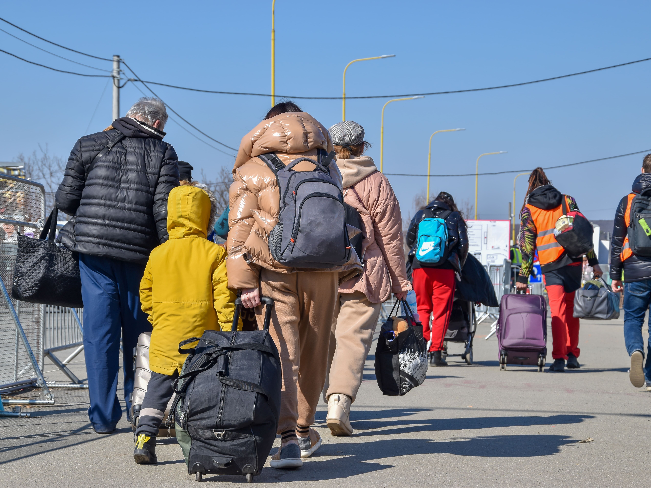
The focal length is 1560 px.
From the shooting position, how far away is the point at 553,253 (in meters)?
17.9

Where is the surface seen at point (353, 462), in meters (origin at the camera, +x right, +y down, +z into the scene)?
(0.16, 1.26, 8.99)

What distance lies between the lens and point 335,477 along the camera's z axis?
8.19 m

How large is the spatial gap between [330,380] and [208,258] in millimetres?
2079

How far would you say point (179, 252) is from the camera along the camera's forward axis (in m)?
8.80

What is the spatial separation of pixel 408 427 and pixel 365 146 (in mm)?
2100

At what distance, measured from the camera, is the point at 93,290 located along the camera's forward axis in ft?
34.0

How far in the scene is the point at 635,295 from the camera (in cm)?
1523

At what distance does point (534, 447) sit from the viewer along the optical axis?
9.89m

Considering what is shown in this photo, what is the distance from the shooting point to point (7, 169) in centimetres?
4660

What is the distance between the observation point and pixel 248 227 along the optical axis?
330 inches

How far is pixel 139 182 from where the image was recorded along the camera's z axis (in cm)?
1043

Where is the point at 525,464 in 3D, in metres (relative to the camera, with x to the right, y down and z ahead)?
(1.15, 1.27, 8.97)

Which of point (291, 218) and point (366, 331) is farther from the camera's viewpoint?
point (366, 331)

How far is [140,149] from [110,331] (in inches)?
49.5

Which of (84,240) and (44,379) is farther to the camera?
(44,379)

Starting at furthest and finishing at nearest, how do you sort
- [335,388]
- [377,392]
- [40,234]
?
[377,392] → [40,234] → [335,388]

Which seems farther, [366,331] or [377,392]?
[377,392]

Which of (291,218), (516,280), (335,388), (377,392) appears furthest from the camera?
(516,280)

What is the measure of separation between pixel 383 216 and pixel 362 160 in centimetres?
62

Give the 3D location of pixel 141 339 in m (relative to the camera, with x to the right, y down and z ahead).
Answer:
(-1.18, 0.61, 9.95)

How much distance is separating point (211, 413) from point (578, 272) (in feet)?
36.7

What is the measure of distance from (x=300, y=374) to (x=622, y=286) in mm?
8912
